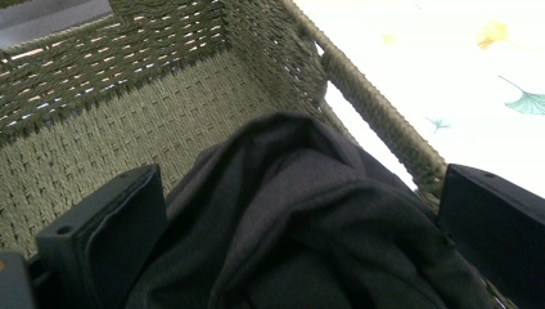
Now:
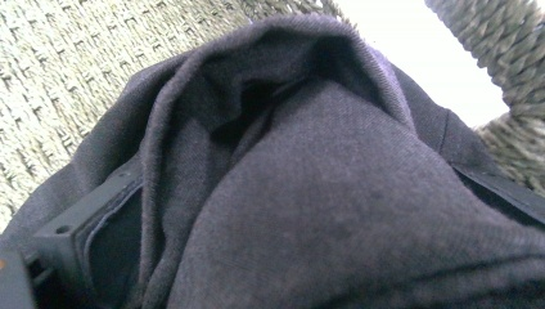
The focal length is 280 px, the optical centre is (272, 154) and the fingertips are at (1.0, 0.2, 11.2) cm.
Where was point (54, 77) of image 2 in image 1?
[144, 149]
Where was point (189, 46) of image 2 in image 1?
[233, 128]
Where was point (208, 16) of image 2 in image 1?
[247, 107]
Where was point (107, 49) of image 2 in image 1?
[178, 130]
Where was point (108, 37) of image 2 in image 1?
[179, 122]
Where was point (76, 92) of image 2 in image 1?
[157, 159]
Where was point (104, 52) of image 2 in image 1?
[176, 132]
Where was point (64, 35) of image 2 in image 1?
[152, 121]
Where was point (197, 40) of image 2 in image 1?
[238, 124]
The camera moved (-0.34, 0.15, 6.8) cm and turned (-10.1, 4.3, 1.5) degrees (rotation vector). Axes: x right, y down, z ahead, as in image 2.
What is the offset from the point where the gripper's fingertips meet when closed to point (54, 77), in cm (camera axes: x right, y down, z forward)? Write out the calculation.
In image 1: (144, 149)
Lens distortion: small
With the camera's turn undone = (144, 149) rotated by (10.1, -4.3, -1.5) degrees = (114, 102)
Disparity in x = 114 - 54 = 60 px
Pixels from centre = 114 - 272 = -158 px
Depth = (focal length * move right - pixels from centre * move ahead) / disparity = (280 * (-0.34) - (-158) * 6.8) / 60 = (-95.2 - (-1074.4)) / 60 = 979.2 / 60 = 16.3 cm
Right of the camera: about -12.9 cm
Down from the camera: about -4.5 cm
Offset = (right, down, depth) - fingertips = (-12.9, -4.5, 16.3) - (1.0, 0.2, 11.2) = (-13.9, -4.7, 5.1) cm
Between the fingers? no
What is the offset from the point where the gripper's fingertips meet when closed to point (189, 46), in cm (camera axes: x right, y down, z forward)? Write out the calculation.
In image 1: (233, 128)
Lens distortion: small
With the camera's turn undone = (233, 128) rotated by (10.1, -4.3, -1.5) degrees = (208, 77)
Disparity in y = 77 - 46 = 31 px
Pixels from centre = 77 - 154 = -77 px
Depth = (focal length * move down - pixels from centre * move ahead) / disparity = (280 * 0.15 - (-77) * 6.8) / 31 = (42 - (-523.6)) / 31 = 565.6 / 31 = 18.2 cm
Right of the camera = (x - centre x) * depth / focal length = (189 - 272) * 18.2 / 280 = -5.4 cm
Down from the camera = (y - centre y) * depth / focal length = (46 - 154) * 18.2 / 280 = -7.0 cm
Offset = (right, down, depth) - fingertips = (-5.4, -7.0, 18.2) - (1.0, 0.2, 11.2) = (-6.4, -7.2, 7.0) cm
Between the fingers? no
